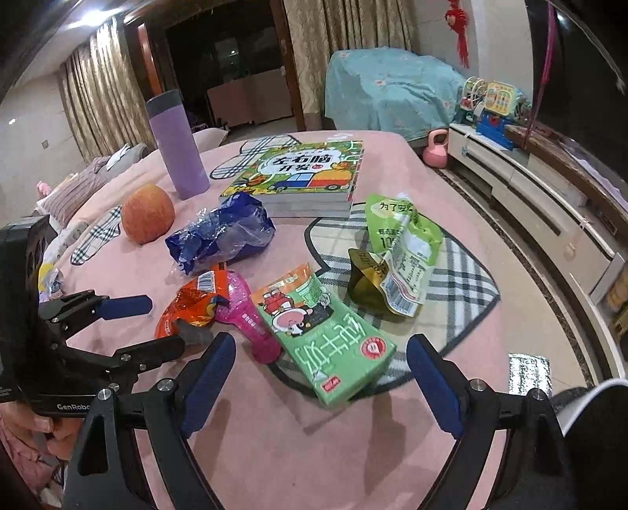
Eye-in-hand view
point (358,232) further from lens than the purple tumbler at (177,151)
no
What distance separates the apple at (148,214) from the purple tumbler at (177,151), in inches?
roughly 4.7 inches
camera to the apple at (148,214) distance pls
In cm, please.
roughly 27.8 centimetres
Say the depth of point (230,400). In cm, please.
roughly 13.7 centimetres
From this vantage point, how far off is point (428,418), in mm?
roughly 110 millimetres
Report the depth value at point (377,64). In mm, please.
roughly 1208 millimetres
